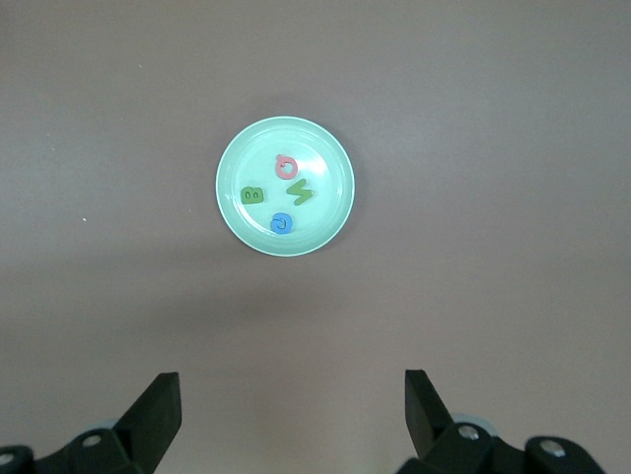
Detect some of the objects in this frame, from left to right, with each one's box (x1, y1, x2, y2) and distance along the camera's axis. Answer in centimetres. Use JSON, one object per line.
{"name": "light green plate", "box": [216, 117, 355, 257], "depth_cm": 56.6}
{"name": "pink letter", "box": [275, 154, 298, 180], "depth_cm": 55.9}

